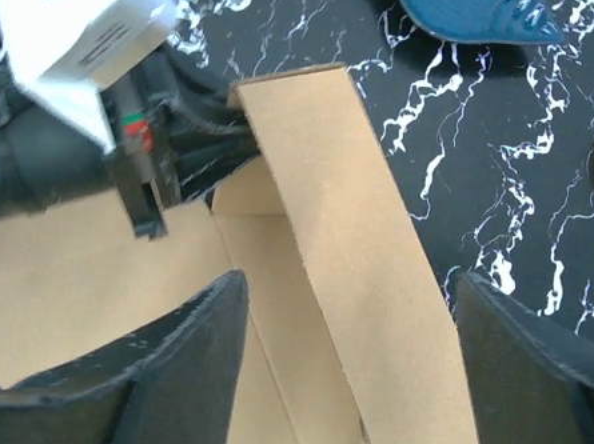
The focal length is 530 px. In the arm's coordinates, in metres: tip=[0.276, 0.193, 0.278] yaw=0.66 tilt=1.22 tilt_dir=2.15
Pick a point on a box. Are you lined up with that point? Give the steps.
Box: pixel (331, 307)
Going straight down, the gripper lands at: (280, 358)
Gap right in the image ~ 0.009 m
Gap up in the image ~ 0.008 m
Image right, in the arm's axes = (cos(yaw), sin(yaw)) = (cos(0.66), sin(0.66)) = (0.790, 0.613)
Image up, in the arm's axes = (-sin(yaw), cos(yaw)) = (-0.613, 0.790)
Move = gap right * image right + gap up * image up = 0.009 * (0.790, 0.613) + 0.008 * (-0.613, 0.790) = (0.002, 0.012) m
New position = tip + move = (0.276, 0.193) + (0.002, 0.012) = (0.278, 0.205) m
Length of the move = sqrt(0.002**2 + 0.012**2) = 0.012 m
Lined up (within 0.02 m)? 0.012 < 0.02, so yes
